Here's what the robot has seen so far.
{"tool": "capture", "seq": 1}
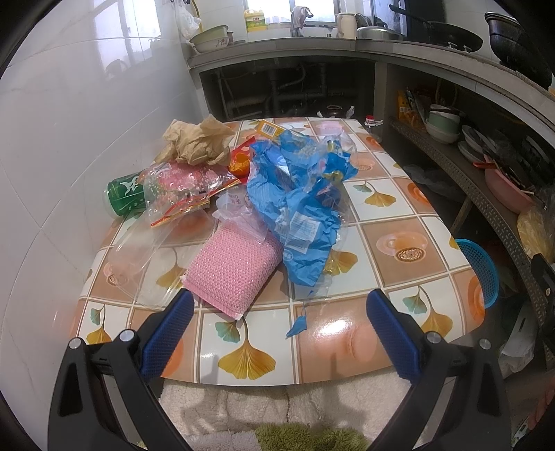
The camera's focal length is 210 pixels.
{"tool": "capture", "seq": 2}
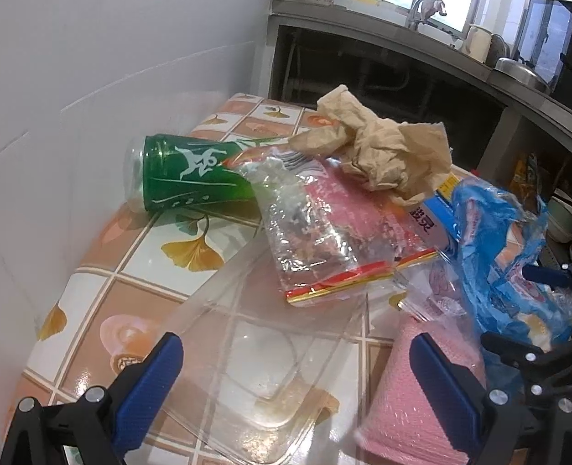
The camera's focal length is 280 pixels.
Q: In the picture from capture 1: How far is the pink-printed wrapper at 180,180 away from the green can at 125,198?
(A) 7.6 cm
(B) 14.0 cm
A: B
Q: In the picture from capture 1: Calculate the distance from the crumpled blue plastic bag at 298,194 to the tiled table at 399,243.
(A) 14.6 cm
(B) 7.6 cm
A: A
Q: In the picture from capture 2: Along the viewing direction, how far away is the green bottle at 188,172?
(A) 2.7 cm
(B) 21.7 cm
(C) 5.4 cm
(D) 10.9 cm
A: B
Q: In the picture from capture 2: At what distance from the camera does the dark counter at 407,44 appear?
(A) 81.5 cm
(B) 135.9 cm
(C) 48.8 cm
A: A
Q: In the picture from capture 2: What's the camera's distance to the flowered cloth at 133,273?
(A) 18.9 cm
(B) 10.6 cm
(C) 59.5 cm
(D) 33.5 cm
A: A
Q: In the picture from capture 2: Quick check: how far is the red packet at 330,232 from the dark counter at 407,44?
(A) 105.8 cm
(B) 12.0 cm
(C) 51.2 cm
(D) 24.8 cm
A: A
